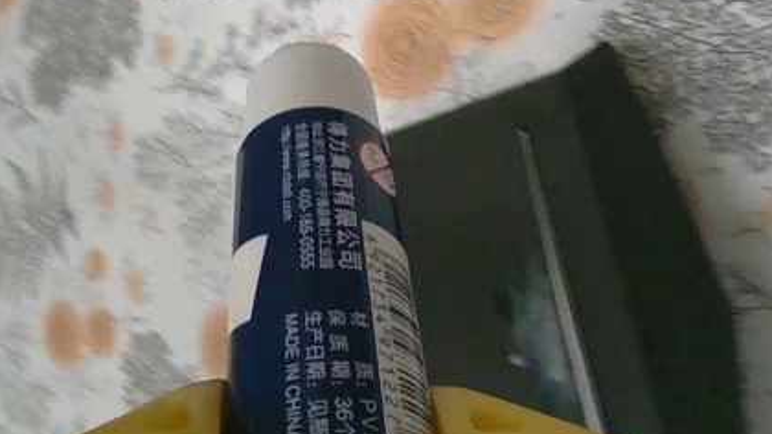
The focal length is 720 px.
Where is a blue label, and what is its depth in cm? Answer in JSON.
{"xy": [329, 396], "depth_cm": 7.6}
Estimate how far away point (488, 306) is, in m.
0.270
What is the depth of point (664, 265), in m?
0.232
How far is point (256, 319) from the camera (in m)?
0.087
